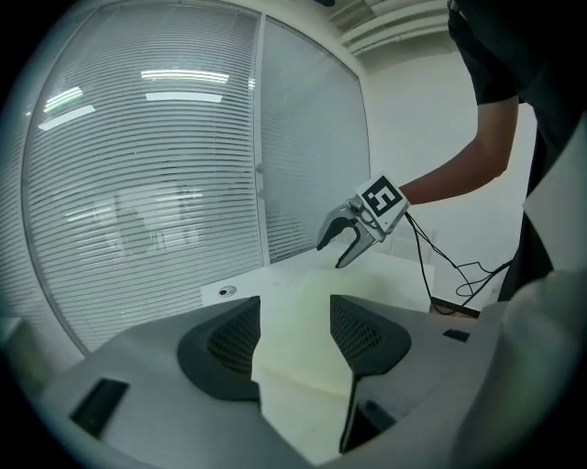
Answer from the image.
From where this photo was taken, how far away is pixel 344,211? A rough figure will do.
roughly 28 centimetres
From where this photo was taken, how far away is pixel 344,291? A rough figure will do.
roughly 42 centimetres
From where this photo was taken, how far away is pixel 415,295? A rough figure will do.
roughly 33 centimetres
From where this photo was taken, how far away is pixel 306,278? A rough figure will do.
roughly 51 centimetres
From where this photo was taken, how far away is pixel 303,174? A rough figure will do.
roughly 67 centimetres
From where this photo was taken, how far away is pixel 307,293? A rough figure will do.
roughly 43 centimetres
